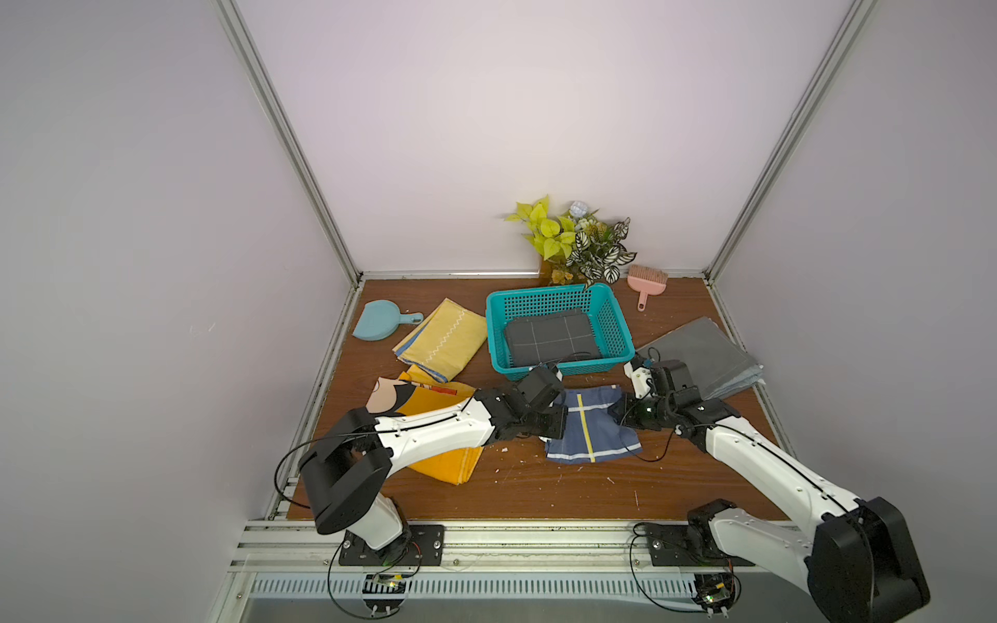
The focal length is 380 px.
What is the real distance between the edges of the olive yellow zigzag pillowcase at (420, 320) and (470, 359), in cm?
20.0
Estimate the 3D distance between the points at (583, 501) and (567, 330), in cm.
43.6
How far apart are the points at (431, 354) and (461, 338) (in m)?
0.095
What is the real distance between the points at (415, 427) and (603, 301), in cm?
71.1
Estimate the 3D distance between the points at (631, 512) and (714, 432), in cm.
34.3
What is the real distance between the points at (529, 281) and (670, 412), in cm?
66.7
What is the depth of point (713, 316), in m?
1.123
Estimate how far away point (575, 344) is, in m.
1.041
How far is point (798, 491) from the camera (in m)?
0.455
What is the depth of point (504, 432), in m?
0.595
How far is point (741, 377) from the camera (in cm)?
97.0
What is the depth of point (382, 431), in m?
0.470
